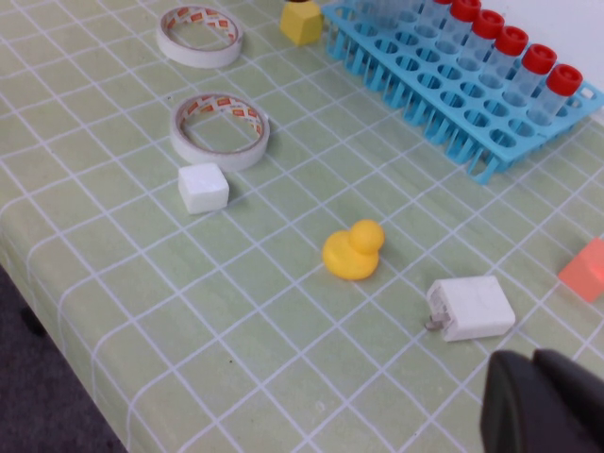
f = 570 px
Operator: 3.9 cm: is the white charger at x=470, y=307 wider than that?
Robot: Yes
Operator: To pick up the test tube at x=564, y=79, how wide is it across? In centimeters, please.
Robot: Approx. 2.5 cm
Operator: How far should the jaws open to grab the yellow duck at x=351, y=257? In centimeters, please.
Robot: Approx. 4.5 cm
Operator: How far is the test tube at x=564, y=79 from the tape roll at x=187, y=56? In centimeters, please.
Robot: Approx. 37.6 cm
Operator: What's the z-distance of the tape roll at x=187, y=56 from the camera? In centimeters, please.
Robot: Approx. 59.9 cm
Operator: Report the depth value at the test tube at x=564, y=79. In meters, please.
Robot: Approx. 0.553 m
